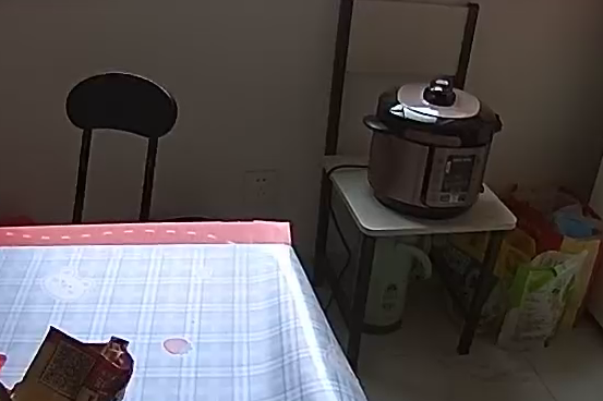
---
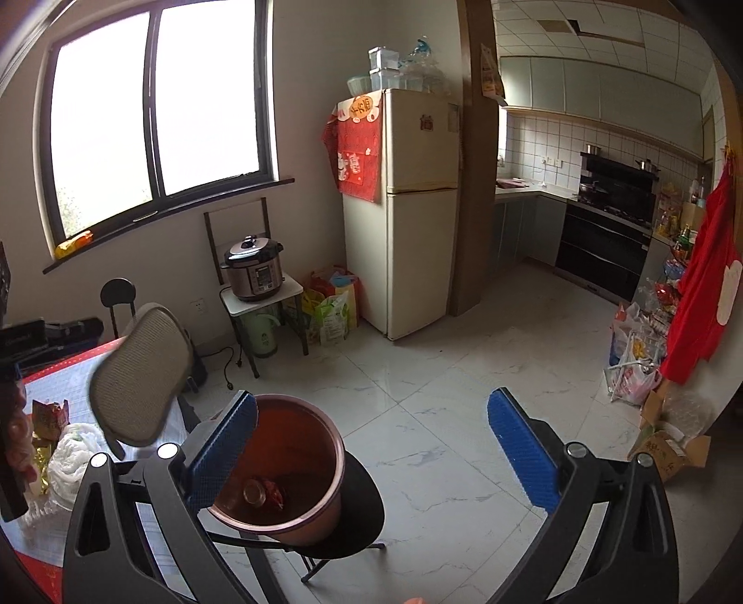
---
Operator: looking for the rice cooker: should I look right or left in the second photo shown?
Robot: left
